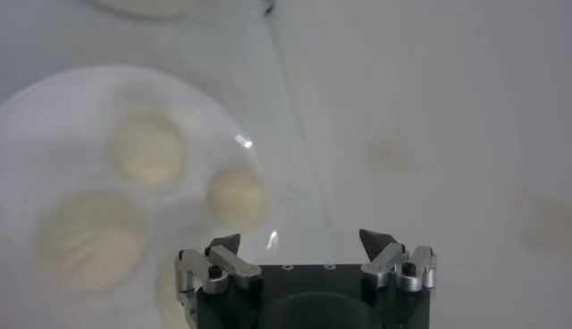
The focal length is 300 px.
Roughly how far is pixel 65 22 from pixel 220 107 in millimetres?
203

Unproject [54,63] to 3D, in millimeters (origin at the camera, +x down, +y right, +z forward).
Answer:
(-103, -233, 291)

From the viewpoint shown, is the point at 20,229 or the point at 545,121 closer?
the point at 20,229

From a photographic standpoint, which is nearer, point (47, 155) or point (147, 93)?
point (47, 155)

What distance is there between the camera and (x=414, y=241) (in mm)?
486

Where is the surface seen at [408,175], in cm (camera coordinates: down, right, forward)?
(1.3, 19.5, 48.3)

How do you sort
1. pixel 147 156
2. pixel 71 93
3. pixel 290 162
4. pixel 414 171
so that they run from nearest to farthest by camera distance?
1. pixel 71 93
2. pixel 147 156
3. pixel 414 171
4. pixel 290 162

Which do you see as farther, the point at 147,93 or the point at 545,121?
the point at 545,121

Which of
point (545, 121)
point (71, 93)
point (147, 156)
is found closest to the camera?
point (71, 93)

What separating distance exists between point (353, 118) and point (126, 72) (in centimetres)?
35.7

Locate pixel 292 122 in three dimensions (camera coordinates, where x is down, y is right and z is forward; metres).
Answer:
(-0.092, 0.007, 0.597)

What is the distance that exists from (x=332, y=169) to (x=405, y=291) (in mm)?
417

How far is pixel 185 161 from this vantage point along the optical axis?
14.35 inches

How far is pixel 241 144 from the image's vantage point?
0.429 meters

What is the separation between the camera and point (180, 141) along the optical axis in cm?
36.8

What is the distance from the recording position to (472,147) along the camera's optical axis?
1.414ft

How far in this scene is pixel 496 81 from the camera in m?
0.410

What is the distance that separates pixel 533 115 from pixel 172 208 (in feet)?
1.550

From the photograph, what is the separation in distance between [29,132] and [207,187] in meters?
0.183

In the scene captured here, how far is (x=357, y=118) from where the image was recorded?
523 millimetres

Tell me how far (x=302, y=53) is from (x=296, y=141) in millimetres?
172

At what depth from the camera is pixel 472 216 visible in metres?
0.438

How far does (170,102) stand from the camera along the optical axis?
1.174 feet
